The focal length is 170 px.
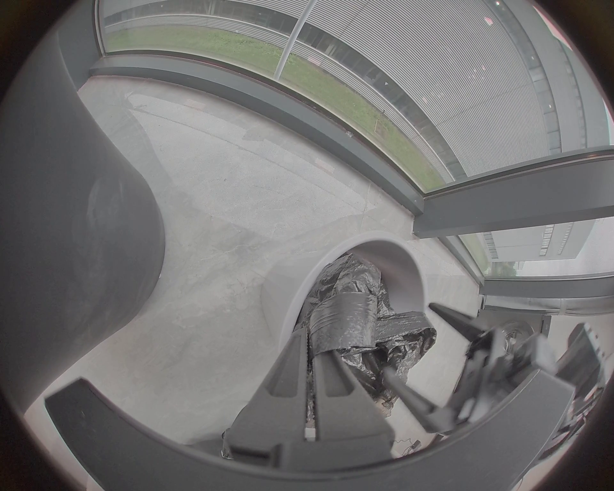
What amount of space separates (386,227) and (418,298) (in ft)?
1.167

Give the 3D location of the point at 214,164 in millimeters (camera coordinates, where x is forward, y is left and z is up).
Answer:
(316, 206, 181)

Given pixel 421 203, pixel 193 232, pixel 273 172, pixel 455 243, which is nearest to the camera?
pixel 193 232

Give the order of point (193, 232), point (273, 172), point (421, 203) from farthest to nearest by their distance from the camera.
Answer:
point (421, 203) > point (273, 172) > point (193, 232)

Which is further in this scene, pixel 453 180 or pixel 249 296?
pixel 453 180

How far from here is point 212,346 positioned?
0.289m

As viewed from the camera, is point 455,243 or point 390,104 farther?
point 455,243

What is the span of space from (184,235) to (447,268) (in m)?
1.133

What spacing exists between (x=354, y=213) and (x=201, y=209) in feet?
1.289

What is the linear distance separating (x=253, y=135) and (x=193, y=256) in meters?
0.317

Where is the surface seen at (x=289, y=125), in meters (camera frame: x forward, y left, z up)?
(0.382, 0.049, 0.325)

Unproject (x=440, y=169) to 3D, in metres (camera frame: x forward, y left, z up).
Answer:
(0.437, -0.453, 0.263)

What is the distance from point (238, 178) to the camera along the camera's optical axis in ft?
1.107

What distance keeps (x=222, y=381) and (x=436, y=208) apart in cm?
84.6

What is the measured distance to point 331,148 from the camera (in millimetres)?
429

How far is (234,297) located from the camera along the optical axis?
1.051 ft

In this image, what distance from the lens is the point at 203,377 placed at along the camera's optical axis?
270 millimetres

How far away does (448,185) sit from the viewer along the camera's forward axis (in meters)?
0.472

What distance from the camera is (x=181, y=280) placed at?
0.277 metres

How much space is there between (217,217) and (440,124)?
0.648 meters

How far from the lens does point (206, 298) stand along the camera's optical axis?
11.65 inches

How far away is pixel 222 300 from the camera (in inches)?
12.16
